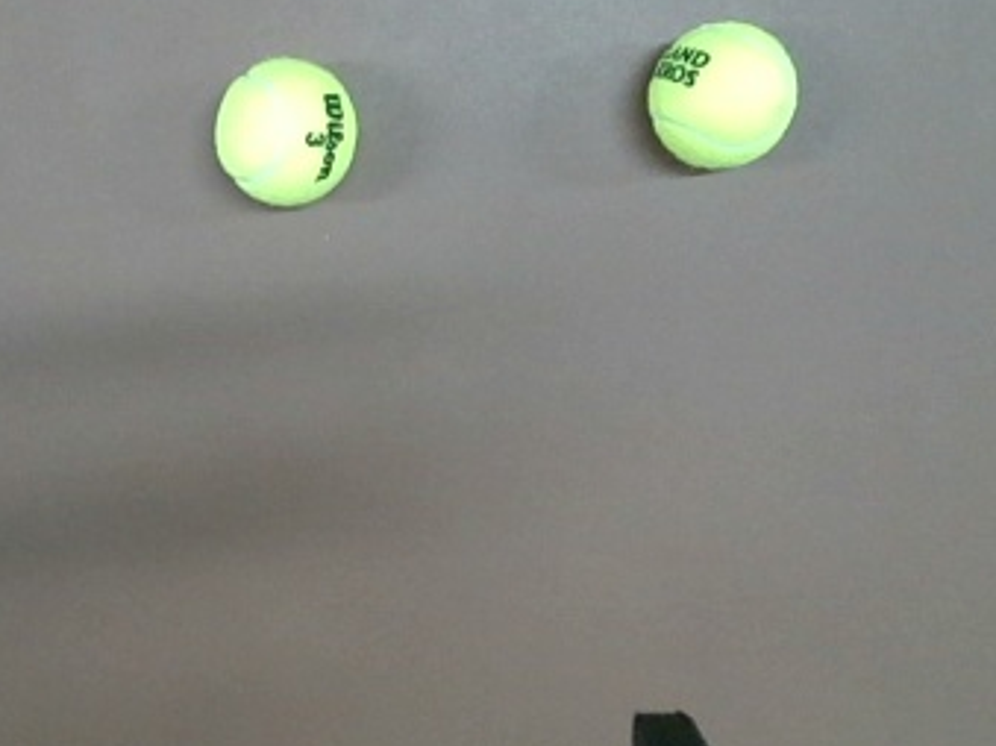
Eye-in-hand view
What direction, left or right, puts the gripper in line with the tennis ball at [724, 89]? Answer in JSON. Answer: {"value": "right"}
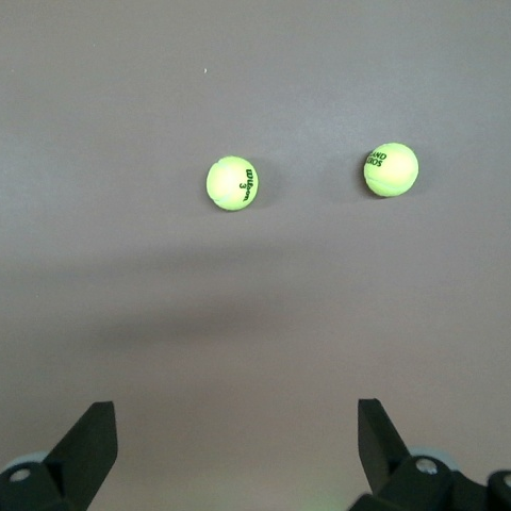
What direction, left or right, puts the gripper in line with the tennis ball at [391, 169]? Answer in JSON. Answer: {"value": "right"}
